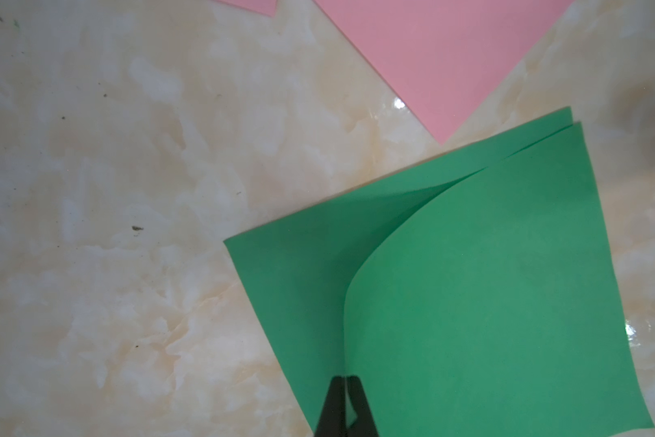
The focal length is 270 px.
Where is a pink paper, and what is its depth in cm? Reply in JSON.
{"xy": [444, 49], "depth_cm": 12.6}
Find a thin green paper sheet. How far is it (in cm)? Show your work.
Pixel: (460, 260)
Opposite edges: (292, 388), (611, 266)
Size in the image = √((611 − 292)² + (388 − 266)²) = 342 px
Real size ≈ 19.8 cm
Depth = focal length × real size ÷ size in the image = 270 × 19.8 ÷ 342 = 15.6 cm
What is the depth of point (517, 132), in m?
0.134
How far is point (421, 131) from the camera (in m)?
0.136
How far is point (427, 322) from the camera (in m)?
0.155
